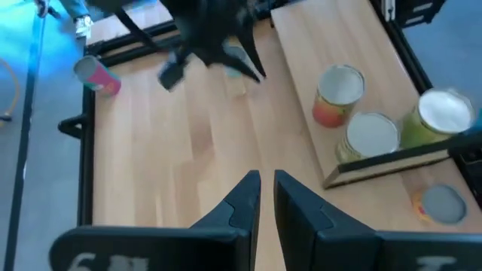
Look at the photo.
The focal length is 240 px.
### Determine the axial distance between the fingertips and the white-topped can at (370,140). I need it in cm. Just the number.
21

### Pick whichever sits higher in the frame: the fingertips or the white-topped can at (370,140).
The white-topped can at (370,140).

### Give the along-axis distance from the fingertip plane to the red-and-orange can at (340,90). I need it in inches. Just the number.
10

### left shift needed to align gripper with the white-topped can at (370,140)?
No.

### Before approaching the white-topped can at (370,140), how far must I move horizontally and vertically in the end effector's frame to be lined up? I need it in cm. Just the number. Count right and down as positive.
16, 6

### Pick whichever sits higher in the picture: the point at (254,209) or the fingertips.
The fingertips.

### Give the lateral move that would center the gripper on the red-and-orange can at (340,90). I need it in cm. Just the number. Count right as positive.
13

